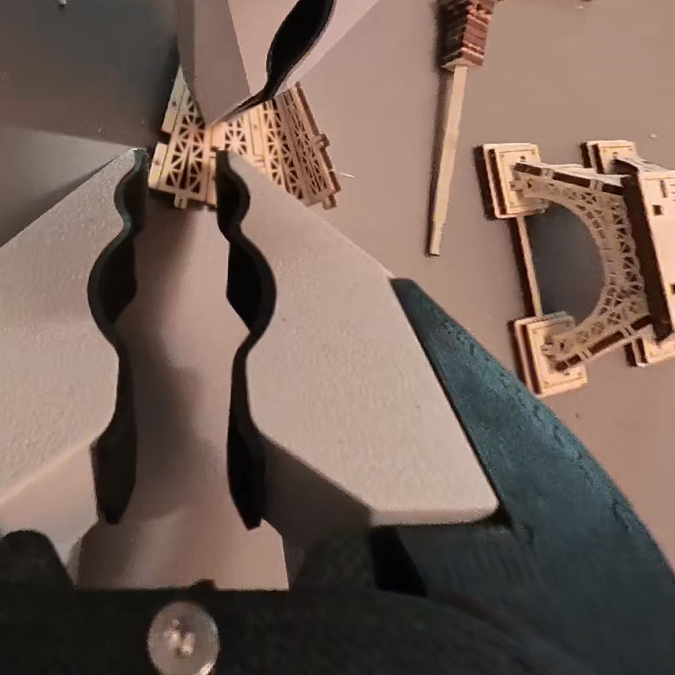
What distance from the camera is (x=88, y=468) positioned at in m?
0.069

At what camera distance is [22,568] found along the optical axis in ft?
0.188

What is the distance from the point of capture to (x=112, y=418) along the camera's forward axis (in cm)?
7.1

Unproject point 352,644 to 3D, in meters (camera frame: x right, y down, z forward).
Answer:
(0.000, 0.024, 0.057)

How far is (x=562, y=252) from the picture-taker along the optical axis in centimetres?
24.6

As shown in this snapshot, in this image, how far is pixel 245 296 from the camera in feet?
0.343

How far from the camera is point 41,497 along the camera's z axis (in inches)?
2.56

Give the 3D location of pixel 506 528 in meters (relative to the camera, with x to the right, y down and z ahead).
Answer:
(0.015, 0.018, 0.073)

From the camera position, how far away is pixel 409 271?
200 mm

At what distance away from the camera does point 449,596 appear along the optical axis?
0.066m

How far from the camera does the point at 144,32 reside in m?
0.143
